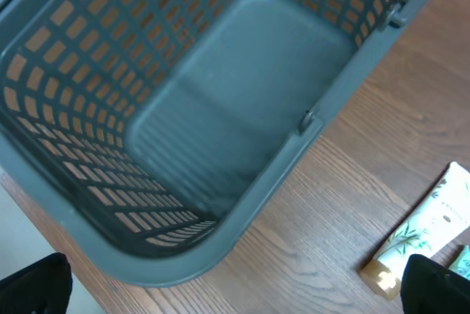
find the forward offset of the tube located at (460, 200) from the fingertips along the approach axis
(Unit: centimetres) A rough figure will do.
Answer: 28 centimeters
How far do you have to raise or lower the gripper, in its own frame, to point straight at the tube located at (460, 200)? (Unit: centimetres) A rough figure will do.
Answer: down: 16 centimeters
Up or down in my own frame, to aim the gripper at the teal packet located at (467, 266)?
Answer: down
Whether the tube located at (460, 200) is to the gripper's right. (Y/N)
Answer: Y
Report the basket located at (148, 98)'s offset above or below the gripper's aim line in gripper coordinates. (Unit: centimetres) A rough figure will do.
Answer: down: 6 centimeters
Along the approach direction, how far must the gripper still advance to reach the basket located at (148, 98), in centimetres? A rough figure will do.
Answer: 42 centimeters
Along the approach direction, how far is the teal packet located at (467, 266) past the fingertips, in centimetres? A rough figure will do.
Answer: 23 centimeters
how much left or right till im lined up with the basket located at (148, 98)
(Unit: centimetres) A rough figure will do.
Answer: left: 14 centimeters
